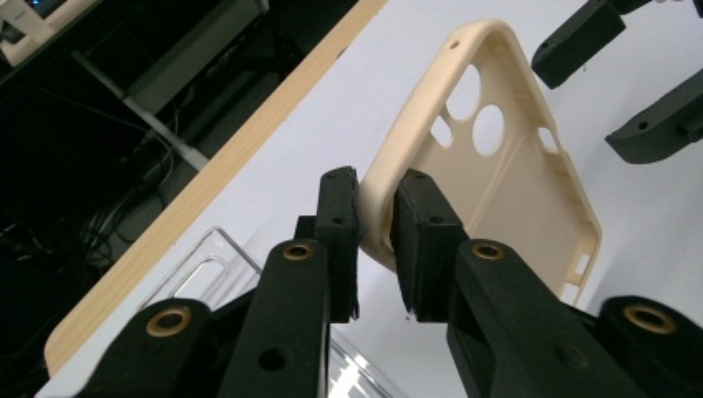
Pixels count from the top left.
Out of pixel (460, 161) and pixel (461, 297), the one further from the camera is pixel (460, 161).
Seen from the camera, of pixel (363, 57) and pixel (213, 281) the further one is pixel (363, 57).
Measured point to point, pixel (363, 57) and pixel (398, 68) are 6.4cm apart.
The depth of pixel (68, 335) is 42.4cm.
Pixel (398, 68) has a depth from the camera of 42.1cm.
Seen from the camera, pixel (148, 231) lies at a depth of 47.8cm.
